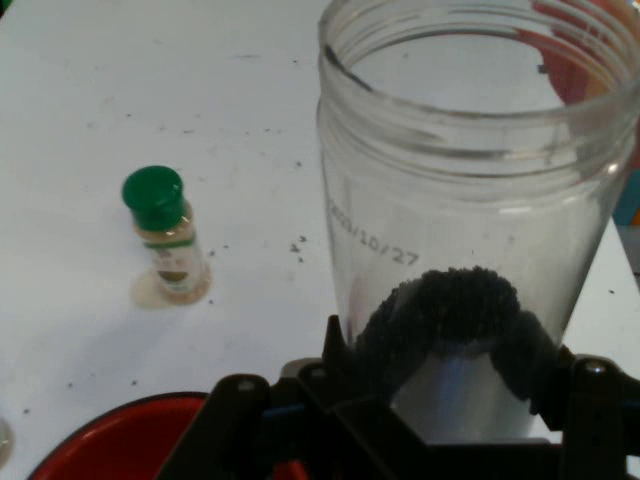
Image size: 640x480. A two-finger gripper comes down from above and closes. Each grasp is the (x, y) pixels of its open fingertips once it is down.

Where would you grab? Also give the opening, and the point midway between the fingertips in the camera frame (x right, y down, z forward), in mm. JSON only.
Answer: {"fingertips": [[117, 235], [208, 204]], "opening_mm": 59, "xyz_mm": [-99, -13, 383]}

